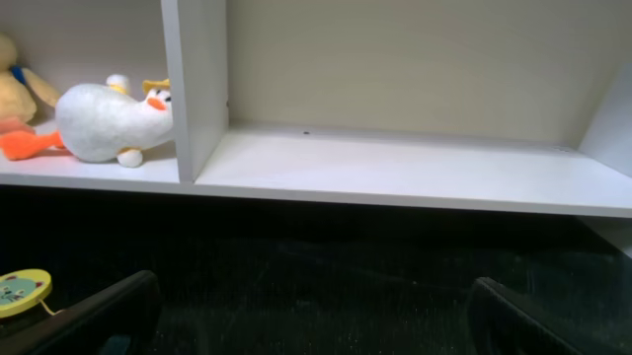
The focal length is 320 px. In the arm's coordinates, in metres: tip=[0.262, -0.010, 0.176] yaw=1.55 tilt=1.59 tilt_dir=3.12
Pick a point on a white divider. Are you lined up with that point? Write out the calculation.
White divider: at (199, 90)
Going straight down, the gripper lands: below the picture
Offset right in the picture ≈ -0.123 m
Offset up in the picture ≈ 0.259 m
Picture right, in the arm's axes = (cos(yaw), sin(yaw)) = (cos(1.55), sin(1.55)) = (0.021, 1.000)
Picture up, in the arm's axes = (-sin(yaw), cos(yaw)) = (-1.000, 0.021)
Move = offset right · picture right + offset up · picture up = -0.123 · (0.021, 1.000) + 0.259 · (-1.000, 0.021) = (-0.262, -0.118) m
Goal = tip + move = (0.262, -0.010) + (-0.262, -0.118) = (0.000, -0.128) m
Distance to move = √((-0.262)² + (-0.118)²) = 0.287 m
Lined up (within 0.02 m)? 0.287 ≥ 0.02, so no
